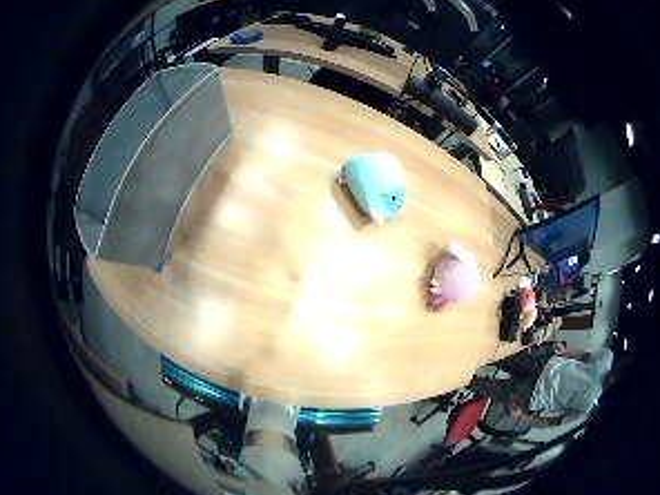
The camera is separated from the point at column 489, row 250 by 40 cm.
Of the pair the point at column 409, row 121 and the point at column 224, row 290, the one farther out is the point at column 409, row 121.
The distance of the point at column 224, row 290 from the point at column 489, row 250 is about 72 cm.
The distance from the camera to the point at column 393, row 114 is 101 cm.
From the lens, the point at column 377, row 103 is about 66 cm away.
